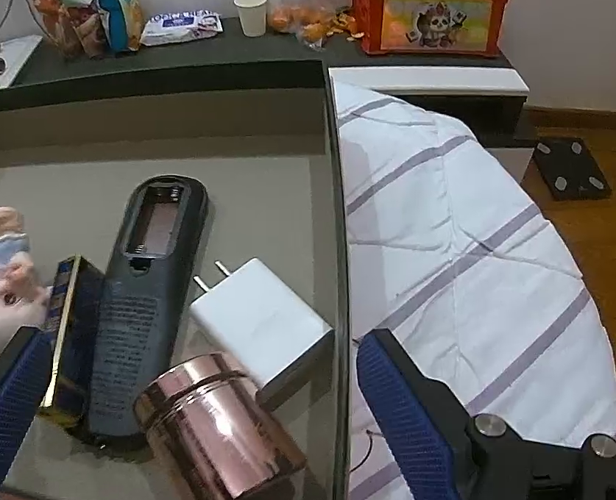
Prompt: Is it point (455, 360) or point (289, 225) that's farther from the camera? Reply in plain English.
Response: Probably point (289, 225).

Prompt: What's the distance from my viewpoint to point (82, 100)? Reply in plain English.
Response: About 252 mm.

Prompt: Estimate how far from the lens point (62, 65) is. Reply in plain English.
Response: I'd say 923 mm.

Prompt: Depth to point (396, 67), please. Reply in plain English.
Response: The camera is 887 mm from point (396, 67).

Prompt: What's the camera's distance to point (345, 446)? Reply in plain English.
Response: Depth: 128 mm.

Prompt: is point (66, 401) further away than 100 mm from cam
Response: yes

